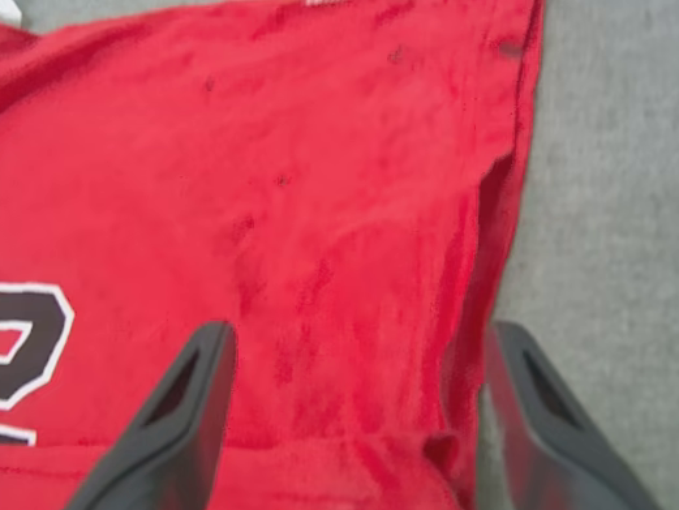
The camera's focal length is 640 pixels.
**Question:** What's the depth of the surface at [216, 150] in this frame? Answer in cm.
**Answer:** 23.1cm

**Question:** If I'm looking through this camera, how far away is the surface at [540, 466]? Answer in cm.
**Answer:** 7.8cm

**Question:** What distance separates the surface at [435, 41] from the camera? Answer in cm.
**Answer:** 22.6cm

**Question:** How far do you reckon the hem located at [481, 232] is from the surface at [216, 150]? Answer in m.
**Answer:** 0.104m

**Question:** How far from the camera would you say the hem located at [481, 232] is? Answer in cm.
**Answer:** 17.5cm

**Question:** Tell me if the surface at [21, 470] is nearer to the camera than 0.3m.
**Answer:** yes

